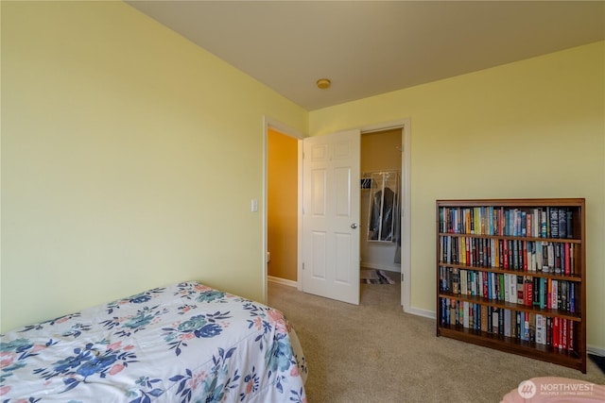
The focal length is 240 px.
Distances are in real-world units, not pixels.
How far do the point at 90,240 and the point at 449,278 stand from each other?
2.65 metres

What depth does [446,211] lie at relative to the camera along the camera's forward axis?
2.13 metres

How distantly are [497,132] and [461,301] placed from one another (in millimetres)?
1515

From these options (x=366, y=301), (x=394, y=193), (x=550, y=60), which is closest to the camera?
(x=550, y=60)

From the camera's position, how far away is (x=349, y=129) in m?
2.88

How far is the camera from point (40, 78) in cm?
115

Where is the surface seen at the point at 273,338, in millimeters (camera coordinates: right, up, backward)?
(-133, -633, -1109)

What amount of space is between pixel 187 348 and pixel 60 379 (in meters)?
0.35

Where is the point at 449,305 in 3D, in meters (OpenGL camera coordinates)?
(1.30, -0.92, -2.12)

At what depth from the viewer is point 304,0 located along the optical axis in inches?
56.4

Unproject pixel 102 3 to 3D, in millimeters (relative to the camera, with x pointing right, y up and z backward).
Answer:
(-1128, 1120, -1356)

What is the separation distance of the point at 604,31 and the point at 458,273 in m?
2.01

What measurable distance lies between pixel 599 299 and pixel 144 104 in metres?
3.52

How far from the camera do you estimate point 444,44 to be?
1840 millimetres

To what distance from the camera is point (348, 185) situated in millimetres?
2799

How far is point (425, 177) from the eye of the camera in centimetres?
246

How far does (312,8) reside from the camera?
1485mm

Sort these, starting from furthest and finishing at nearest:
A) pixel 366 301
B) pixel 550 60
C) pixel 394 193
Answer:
pixel 394 193
pixel 366 301
pixel 550 60

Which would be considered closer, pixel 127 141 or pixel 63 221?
pixel 63 221

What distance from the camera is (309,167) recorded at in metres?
3.08

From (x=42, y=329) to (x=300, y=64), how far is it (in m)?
2.33

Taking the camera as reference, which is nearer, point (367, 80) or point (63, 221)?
point (63, 221)

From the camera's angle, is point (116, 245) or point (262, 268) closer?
point (116, 245)
